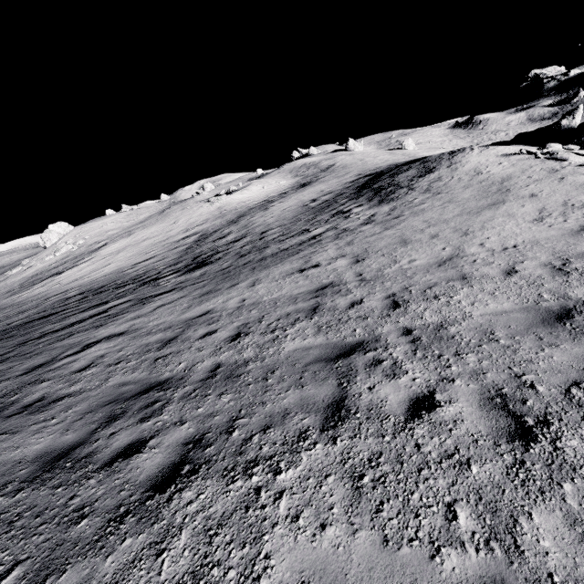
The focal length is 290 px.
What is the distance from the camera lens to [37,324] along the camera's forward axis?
14.4m

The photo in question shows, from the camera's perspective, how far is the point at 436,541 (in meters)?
2.42

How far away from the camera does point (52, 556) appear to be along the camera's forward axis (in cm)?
280

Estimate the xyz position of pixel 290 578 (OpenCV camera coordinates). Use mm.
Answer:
(-11, 2273, 2320)

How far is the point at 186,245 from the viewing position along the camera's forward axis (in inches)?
1074

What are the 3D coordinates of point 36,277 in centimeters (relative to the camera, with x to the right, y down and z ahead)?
(-2947, -163, 3362)

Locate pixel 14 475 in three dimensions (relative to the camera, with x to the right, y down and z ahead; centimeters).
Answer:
(-393, 260, 412)

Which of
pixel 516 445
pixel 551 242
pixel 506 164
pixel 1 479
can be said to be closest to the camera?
pixel 516 445

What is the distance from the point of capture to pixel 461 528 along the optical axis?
248cm

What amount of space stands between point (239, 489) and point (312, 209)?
2351cm

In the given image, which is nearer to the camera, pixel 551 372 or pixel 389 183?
pixel 551 372

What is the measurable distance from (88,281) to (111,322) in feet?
54.6

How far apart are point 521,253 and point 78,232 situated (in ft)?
180

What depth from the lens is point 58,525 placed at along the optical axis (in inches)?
124

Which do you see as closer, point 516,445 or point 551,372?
point 516,445

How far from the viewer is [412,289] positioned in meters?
7.91

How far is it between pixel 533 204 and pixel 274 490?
1442 cm

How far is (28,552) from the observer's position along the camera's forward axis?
114 inches

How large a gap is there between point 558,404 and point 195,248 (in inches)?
960

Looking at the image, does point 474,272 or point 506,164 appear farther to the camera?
point 506,164

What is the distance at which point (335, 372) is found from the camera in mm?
5047

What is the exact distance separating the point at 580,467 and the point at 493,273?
19.9 feet

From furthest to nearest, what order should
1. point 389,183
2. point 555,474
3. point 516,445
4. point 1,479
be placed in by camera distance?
point 389,183 → point 1,479 → point 516,445 → point 555,474
